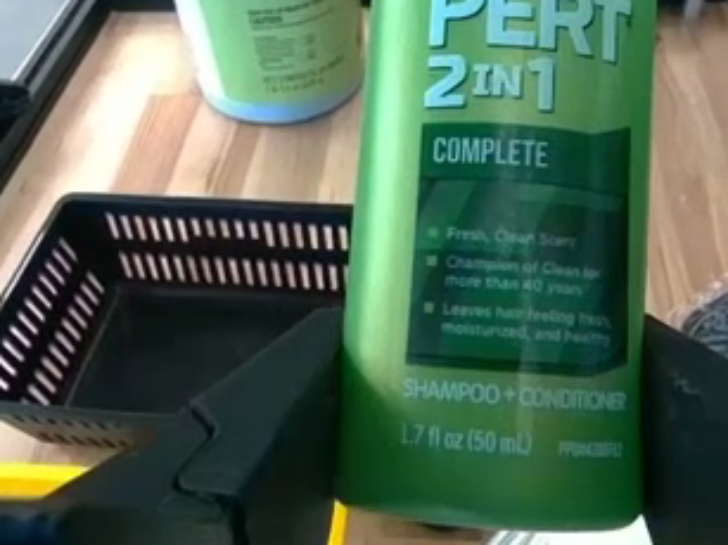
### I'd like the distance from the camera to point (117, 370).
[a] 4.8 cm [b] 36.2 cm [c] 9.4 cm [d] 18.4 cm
b

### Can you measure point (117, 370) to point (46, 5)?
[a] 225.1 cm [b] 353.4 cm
a

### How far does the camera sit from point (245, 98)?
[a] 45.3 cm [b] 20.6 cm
a

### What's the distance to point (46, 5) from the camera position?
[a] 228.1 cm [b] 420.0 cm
a

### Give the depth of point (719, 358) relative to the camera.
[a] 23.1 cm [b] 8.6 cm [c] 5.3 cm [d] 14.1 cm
b

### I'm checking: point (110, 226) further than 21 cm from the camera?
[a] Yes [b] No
a

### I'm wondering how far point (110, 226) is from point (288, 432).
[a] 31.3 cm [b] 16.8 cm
a

